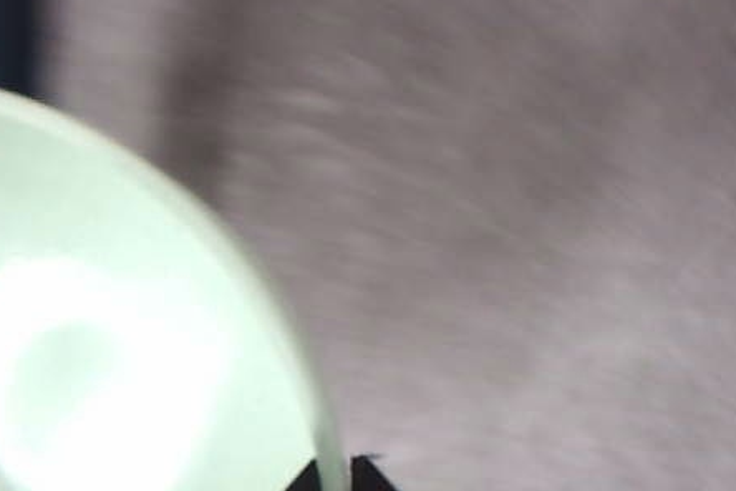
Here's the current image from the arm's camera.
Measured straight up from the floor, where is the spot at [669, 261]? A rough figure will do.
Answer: Its height is 0 millimeters.
